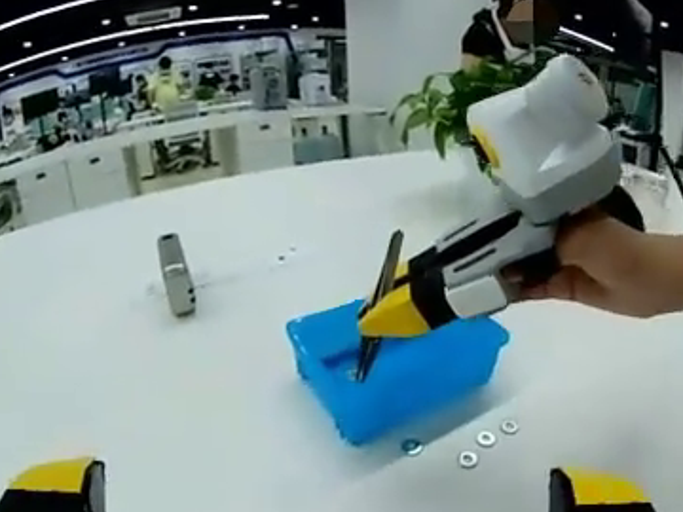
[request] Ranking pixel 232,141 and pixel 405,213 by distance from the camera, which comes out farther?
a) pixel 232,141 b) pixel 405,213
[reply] a) pixel 232,141
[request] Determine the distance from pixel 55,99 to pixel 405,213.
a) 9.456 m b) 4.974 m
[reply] b) 4.974 m
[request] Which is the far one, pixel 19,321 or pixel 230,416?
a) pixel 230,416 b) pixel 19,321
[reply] b) pixel 19,321
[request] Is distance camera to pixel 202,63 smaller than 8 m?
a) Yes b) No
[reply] a) Yes
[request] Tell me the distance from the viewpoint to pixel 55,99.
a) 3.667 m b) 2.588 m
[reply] a) 3.667 m
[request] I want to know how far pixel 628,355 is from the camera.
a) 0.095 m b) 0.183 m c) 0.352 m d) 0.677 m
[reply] c) 0.352 m
